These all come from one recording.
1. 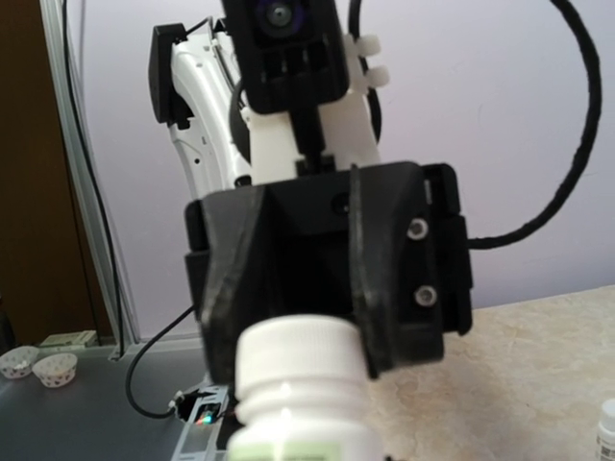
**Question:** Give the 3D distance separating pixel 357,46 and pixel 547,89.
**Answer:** 0.651 m

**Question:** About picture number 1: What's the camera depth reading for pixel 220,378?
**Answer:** 0.094 m

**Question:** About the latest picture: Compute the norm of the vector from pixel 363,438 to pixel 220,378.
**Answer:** 0.032 m

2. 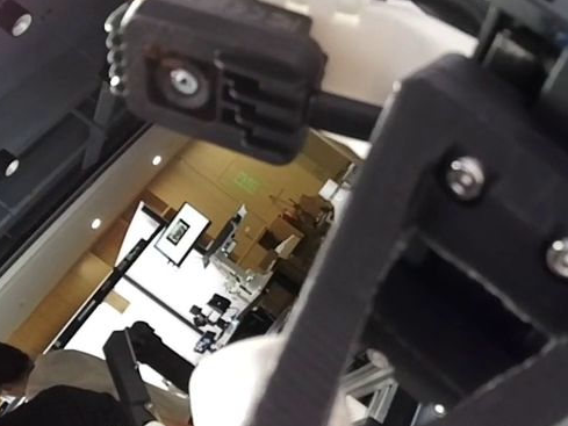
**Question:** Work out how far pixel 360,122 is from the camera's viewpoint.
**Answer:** 0.139 m

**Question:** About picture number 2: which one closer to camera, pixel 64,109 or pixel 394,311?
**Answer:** pixel 394,311

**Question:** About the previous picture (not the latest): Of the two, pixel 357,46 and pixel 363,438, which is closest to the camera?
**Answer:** pixel 363,438

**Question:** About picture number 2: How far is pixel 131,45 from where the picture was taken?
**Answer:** 0.141 m

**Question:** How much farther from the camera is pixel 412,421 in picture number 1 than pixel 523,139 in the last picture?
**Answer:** 0.411 m

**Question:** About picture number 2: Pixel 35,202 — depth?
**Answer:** 5.144 m

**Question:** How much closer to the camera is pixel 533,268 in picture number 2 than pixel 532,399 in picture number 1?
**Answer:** 0.402 m

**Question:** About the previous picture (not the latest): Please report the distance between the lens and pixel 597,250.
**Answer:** 0.756 m

